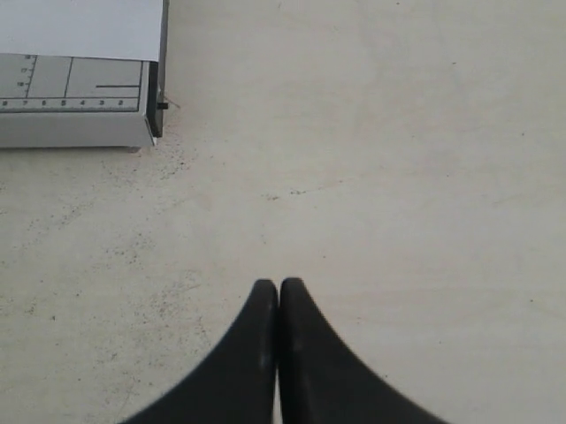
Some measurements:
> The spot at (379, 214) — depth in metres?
0.267m
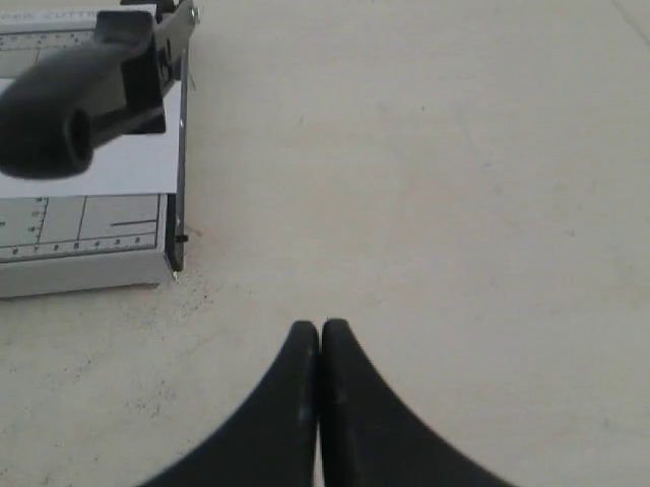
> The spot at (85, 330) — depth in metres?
0.276m
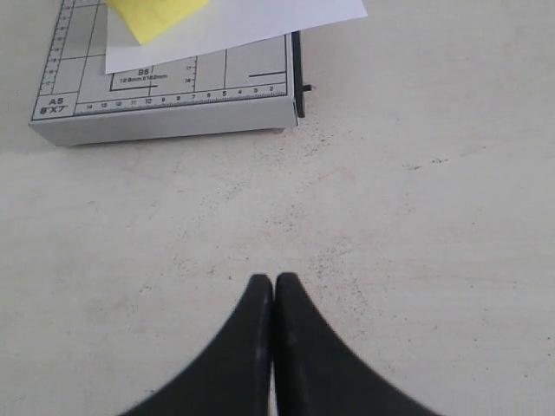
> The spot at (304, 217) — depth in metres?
0.269m
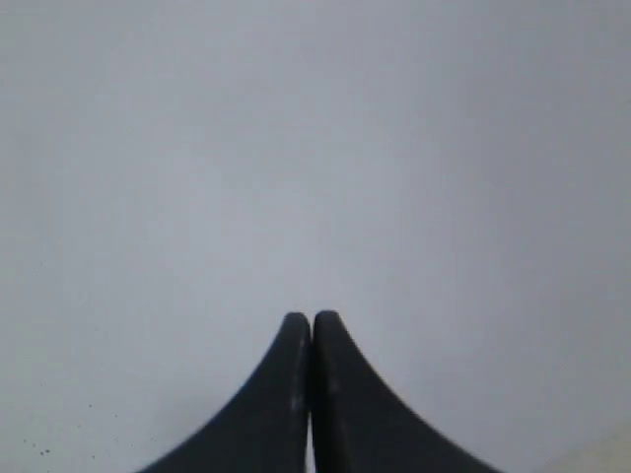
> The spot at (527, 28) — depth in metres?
0.402m
